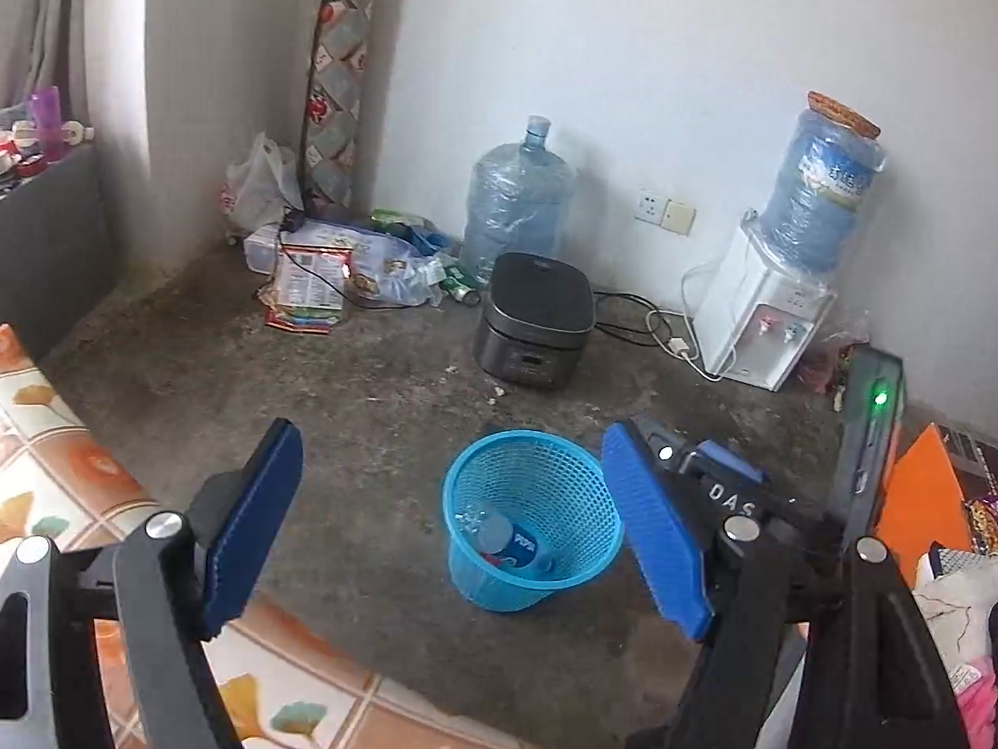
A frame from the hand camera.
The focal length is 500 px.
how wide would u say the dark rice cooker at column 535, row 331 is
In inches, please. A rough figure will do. About 9 in.
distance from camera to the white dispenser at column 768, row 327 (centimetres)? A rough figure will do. Around 112 cm.
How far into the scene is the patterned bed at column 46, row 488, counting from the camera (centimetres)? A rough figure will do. It's 24 cm away.
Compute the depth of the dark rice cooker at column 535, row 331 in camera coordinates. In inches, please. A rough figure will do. That's 38 in.
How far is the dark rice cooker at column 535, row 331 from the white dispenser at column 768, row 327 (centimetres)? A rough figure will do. Close to 70 cm.
